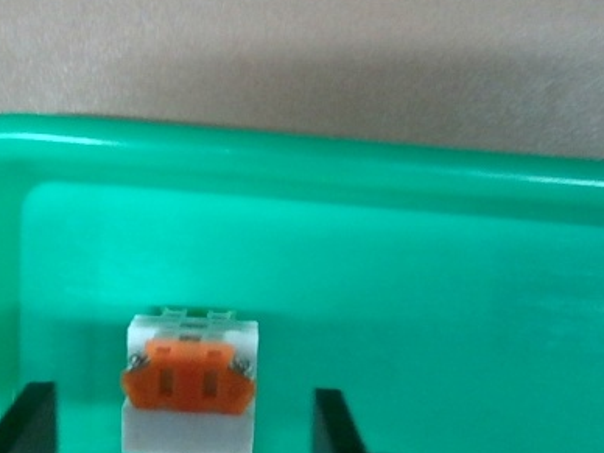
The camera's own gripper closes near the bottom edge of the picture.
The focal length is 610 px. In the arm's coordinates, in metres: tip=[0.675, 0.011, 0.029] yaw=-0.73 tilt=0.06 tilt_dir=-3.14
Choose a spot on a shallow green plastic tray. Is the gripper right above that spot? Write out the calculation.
Shallow green plastic tray: pixel (505, 310)
Going straight down, the gripper lands at: (183, 435)
Gap right in the picture ≈ 0.096 m
Gap up in the picture ≈ 0.026 m
Picture right, in the arm's axes = (cos(yaw), sin(yaw)) = (cos(-0.73), sin(-0.73)) = (0.745, -0.667)
Picture up, in the arm's axes = (-sin(yaw), cos(yaw)) = (0.667, 0.745)
Move = gap right × picture right + gap up × picture up = 0.096 × (0.745, -0.667) + 0.026 × (0.667, 0.745) = (0.089, -0.045) m
New position = tip + move = (0.675, 0.011) + (0.089, -0.045) = (0.764, -0.034) m
Distance to move = √(0.089² + (-0.045)²) = 0.100 m
Lined up (within 0.02 m)? 0.100 ≥ 0.02, so no
